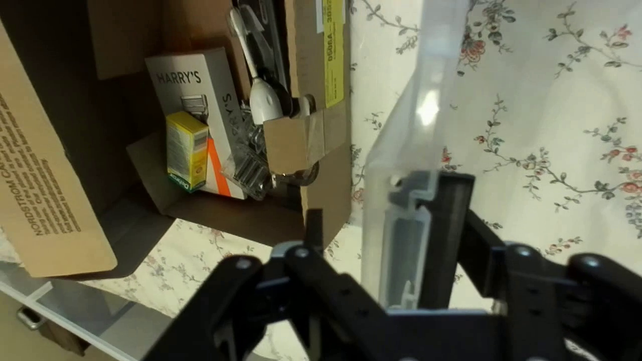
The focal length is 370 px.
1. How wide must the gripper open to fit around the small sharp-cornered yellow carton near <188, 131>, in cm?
Approximately 5.2 centimeters.
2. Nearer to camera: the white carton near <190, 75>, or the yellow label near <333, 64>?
The yellow label, I think.
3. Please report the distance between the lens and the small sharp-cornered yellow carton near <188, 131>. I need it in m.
The depth is 0.451 meters.
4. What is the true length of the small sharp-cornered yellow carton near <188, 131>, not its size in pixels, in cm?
around 10.7 centimeters
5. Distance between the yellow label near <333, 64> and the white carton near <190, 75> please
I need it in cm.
Best guess: 18.7 centimeters.
